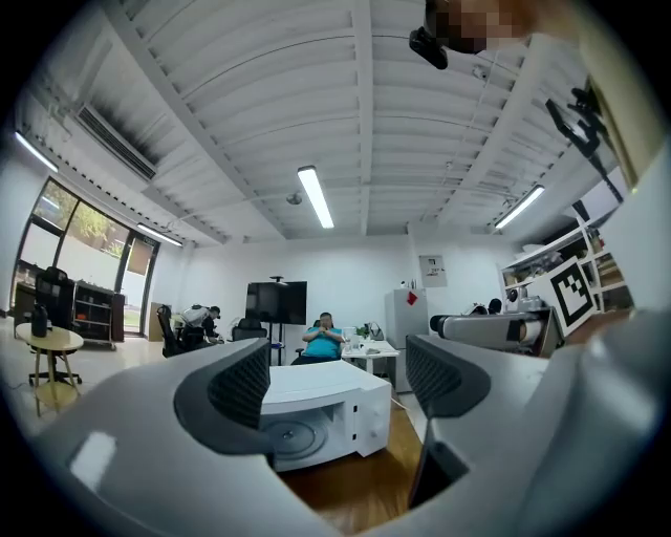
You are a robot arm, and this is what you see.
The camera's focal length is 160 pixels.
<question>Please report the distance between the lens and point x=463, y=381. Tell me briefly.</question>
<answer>0.044 metres.</answer>
